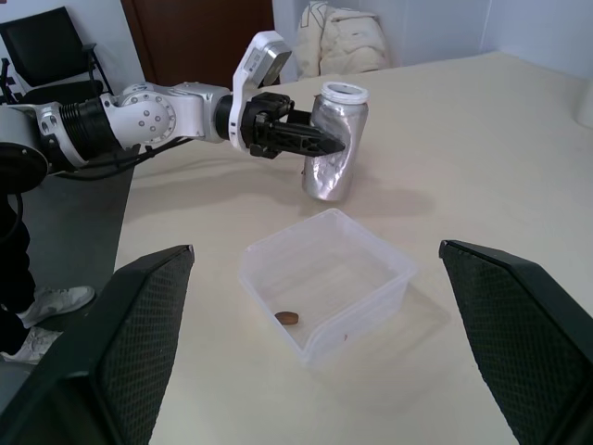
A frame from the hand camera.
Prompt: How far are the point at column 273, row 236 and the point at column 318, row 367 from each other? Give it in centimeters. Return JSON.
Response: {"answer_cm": 12.6}

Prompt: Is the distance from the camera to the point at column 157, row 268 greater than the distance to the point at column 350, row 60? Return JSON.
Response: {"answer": false}

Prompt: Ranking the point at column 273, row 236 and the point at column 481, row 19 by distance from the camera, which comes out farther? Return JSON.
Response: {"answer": "point at column 481, row 19"}

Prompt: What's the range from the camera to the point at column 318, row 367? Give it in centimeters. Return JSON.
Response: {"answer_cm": 26.5}

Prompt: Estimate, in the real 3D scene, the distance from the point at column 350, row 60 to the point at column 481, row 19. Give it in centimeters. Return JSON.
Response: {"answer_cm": 43.7}

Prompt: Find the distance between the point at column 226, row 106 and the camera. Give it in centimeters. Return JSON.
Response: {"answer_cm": 37.8}

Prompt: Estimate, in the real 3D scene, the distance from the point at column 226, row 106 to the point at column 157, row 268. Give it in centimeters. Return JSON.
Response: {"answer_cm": 32.9}

